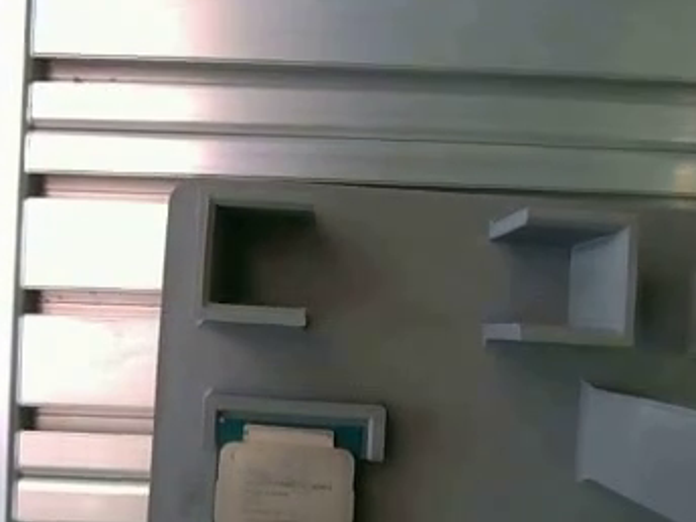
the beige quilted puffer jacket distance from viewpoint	not found
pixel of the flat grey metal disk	flat grey metal disk not visible
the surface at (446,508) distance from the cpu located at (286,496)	2.2 inches
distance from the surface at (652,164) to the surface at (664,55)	1.5 inches
